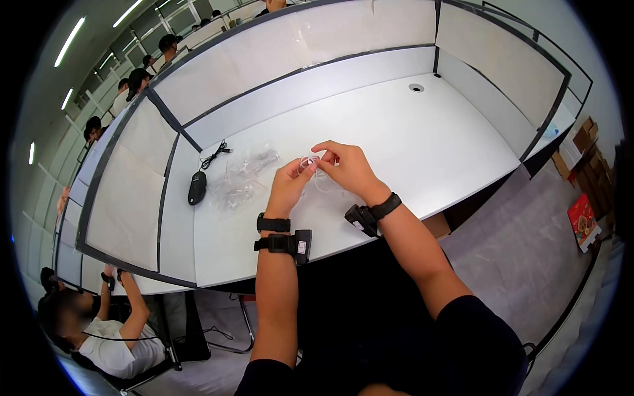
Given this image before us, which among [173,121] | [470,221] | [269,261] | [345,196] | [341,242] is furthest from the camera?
[470,221]

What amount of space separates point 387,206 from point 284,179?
198 mm

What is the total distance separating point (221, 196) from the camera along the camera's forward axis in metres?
0.511

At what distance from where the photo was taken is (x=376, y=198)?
1.208ft

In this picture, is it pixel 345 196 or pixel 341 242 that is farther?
pixel 345 196

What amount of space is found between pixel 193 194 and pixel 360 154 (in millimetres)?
482

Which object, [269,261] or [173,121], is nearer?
[269,261]

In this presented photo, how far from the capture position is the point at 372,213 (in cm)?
36.7

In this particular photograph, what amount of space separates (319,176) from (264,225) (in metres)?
0.193

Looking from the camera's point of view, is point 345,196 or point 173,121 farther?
point 173,121

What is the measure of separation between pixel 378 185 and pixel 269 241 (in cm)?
23.0

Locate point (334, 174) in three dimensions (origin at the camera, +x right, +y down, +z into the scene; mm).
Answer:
(26, -31, 382)

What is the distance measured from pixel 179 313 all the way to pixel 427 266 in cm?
96.7

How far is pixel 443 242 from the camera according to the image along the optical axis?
1023 mm

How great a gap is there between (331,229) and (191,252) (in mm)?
391

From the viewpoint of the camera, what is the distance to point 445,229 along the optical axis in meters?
1.025

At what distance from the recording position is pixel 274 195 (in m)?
0.387

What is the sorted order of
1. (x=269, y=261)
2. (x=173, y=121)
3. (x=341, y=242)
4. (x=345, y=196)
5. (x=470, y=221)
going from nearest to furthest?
(x=269, y=261), (x=341, y=242), (x=345, y=196), (x=173, y=121), (x=470, y=221)

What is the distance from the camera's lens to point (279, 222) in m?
0.370

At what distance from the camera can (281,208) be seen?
0.375m

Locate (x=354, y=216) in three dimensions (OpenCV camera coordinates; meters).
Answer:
(0.065, 0.049, 0.379)

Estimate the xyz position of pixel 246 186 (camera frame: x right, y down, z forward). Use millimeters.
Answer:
(-189, -11, 497)

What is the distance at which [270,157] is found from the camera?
1.781 ft
